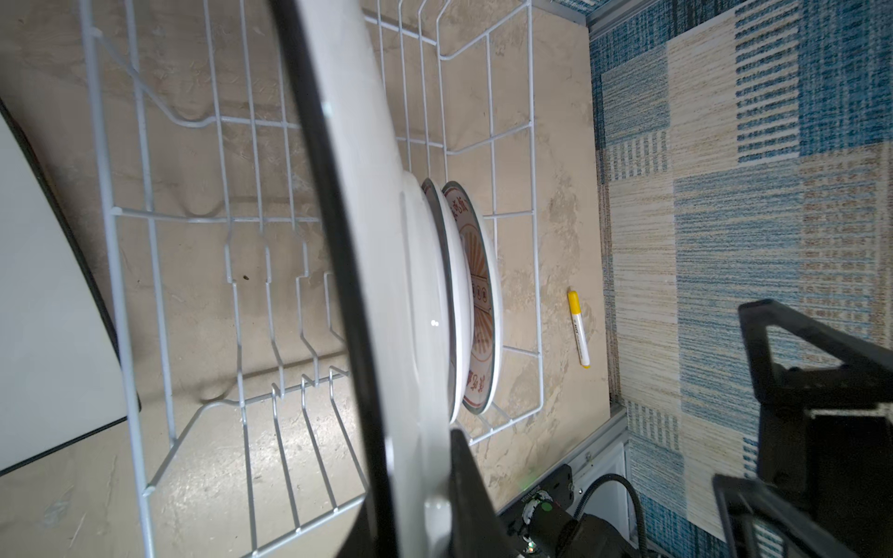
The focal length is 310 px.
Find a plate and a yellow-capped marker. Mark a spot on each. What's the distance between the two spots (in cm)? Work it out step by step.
Plate: at (482, 378), depth: about 22.0 cm
Yellow-capped marker: at (572, 293), depth: about 54.6 cm
Difference in the image plane: about 21.6 cm
Depth difference = 54.6 - 22.0 = 32.6 cm
Distance = sqrt(difference in the image plane^2 + depth difference^2) = sqrt(21.6^2 + 32.6^2) = 39.1 cm
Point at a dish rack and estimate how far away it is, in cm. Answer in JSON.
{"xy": [414, 37], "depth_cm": 37.3}
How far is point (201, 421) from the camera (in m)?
0.274
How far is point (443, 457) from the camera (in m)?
0.077
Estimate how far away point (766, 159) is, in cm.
44.7
